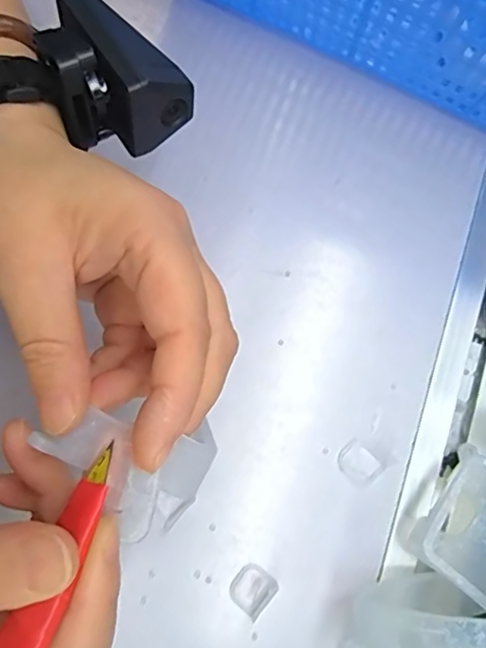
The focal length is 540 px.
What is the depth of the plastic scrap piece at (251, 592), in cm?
25.2
